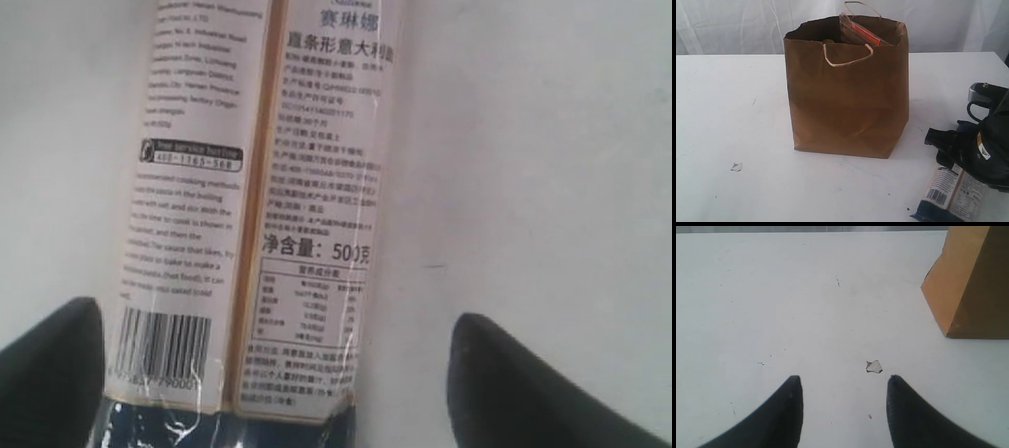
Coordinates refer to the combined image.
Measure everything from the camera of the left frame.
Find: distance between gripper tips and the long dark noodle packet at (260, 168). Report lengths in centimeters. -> The gap between the jaw tips and the long dark noodle packet at (260, 168) is about 9 centimetres.
